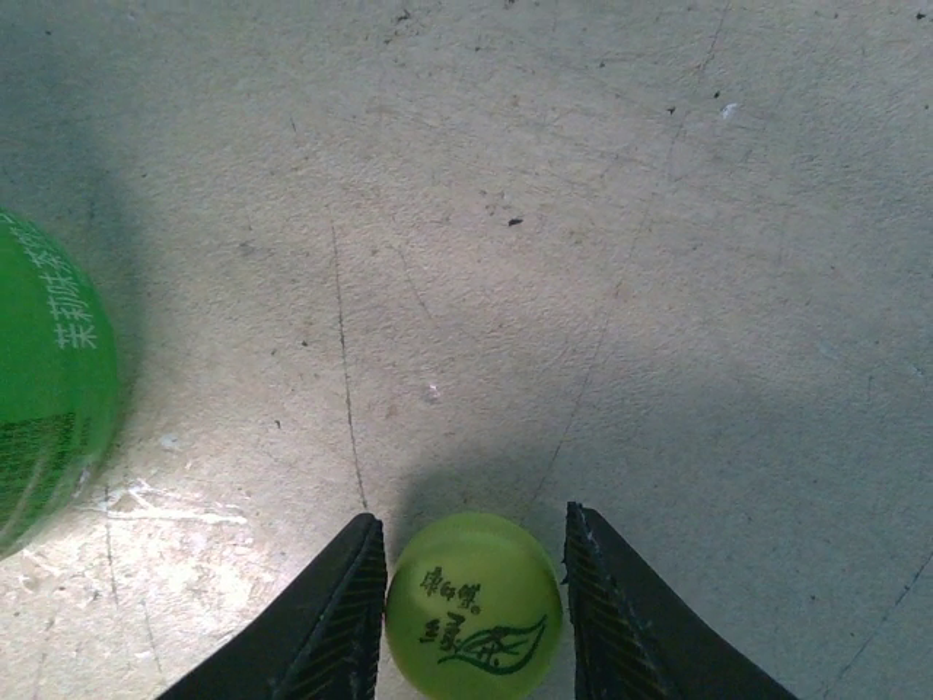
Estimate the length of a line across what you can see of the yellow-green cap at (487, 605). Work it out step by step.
Real span ≈ 2.8 cm
Endpoints: (387, 605), (560, 605)
Span in pixels = 560 - 387 = 173 px
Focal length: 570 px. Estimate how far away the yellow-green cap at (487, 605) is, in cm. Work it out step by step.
Depth = focal length · real span / span in pixels = 570 · 2.8 / 173 = 9.2 cm
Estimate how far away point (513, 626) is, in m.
0.090
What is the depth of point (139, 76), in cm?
10.8
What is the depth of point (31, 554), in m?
0.105
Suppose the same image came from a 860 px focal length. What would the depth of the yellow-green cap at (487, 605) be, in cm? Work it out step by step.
Depth = focal length · real span / span in pixels = 860 · 2.8 / 173 = 13.9 cm
